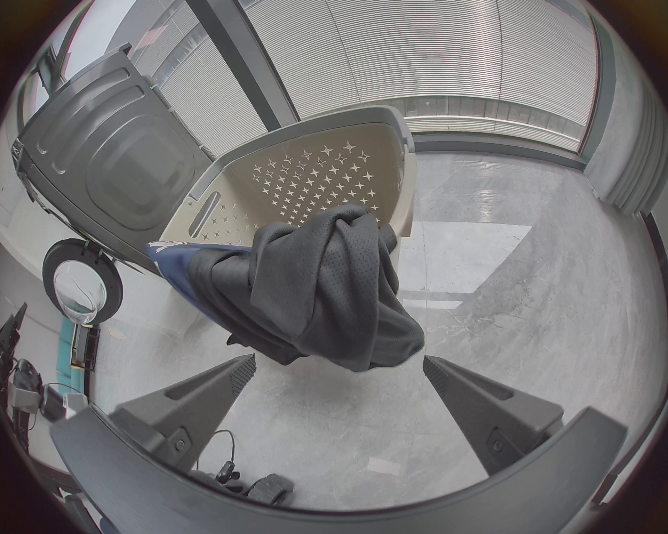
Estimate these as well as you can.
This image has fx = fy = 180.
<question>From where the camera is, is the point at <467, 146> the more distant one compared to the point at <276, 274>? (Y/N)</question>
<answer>Y</answer>
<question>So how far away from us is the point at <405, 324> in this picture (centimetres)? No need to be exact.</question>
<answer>approximately 12 cm</answer>
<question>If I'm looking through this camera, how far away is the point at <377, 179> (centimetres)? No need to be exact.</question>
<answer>approximately 30 cm</answer>
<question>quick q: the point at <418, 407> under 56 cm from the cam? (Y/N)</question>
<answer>Y</answer>
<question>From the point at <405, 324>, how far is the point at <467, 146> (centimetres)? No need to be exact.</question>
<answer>approximately 86 cm</answer>
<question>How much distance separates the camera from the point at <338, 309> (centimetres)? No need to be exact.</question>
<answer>approximately 9 cm</answer>
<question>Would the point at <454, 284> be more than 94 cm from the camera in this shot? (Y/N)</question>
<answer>N</answer>
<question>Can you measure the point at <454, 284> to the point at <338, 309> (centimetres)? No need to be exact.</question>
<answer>approximately 42 cm</answer>
